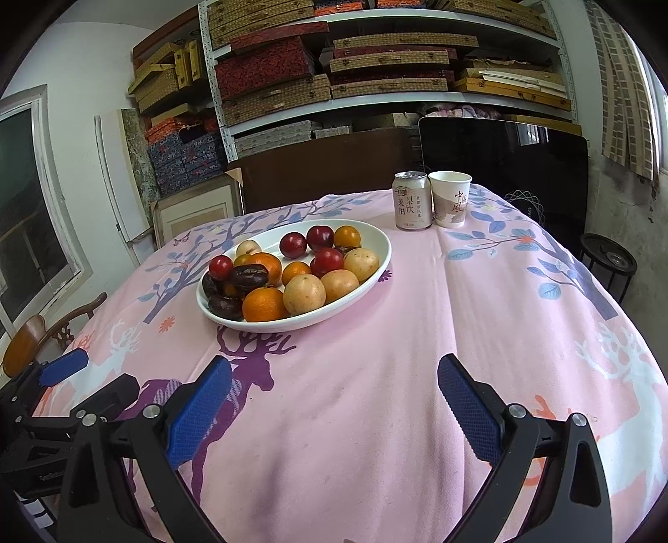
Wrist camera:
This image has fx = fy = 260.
point [424, 419] ↔ point [160, 132] distance (mm) = 1800
distance from camera to point [127, 216] (mm) = 1089
depth of point [151, 348] (mm) = 269
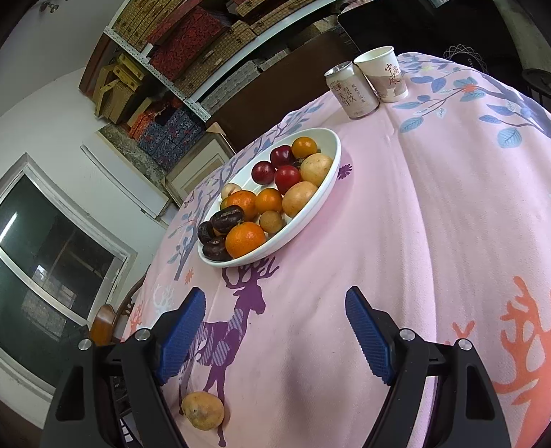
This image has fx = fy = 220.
point [149, 383] ↔ point [258, 310] distance (mm) = 174
distance from camera to point [195, 139] (mm) = 1360
depth of point [339, 91] (mm) = 300
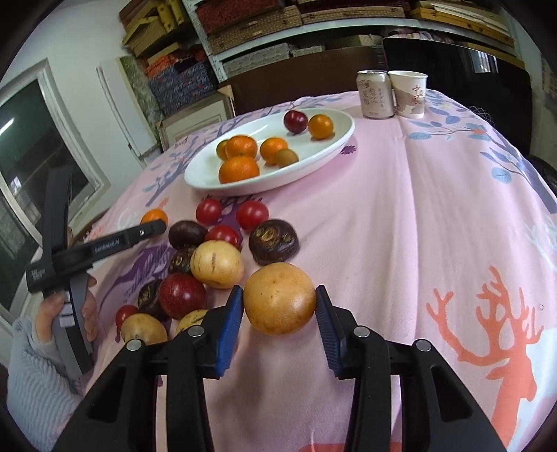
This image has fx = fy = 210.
point [437, 342] ↔ point [400, 231] distance (mm) = 90
distance from camera to point [418, 205] (mm) = 160
depth of point [188, 300] (mm) = 140
